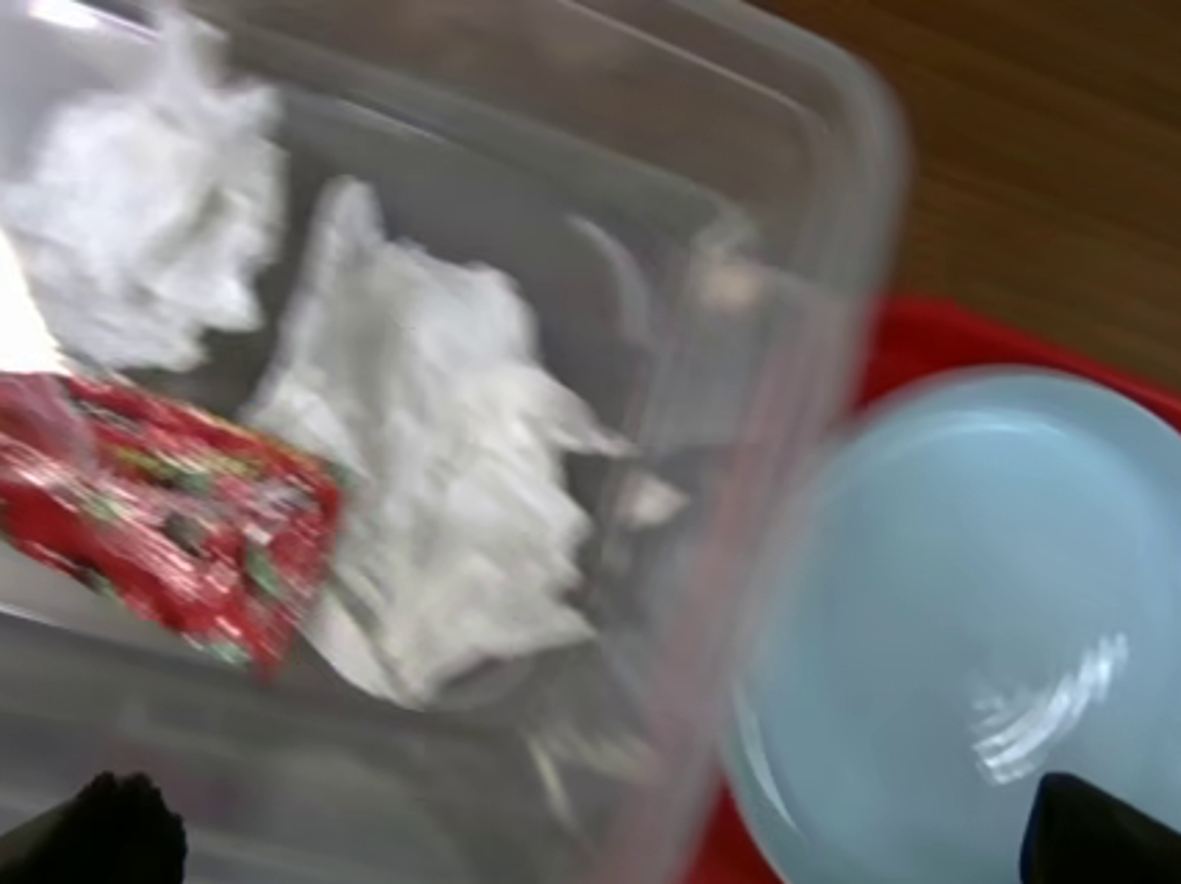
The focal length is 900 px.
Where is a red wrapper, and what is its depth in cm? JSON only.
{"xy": [173, 508], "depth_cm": 22.5}
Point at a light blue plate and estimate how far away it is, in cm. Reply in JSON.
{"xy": [1024, 627], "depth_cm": 29.1}
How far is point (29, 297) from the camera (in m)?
0.223
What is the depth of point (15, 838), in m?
0.075
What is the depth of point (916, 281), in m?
0.283
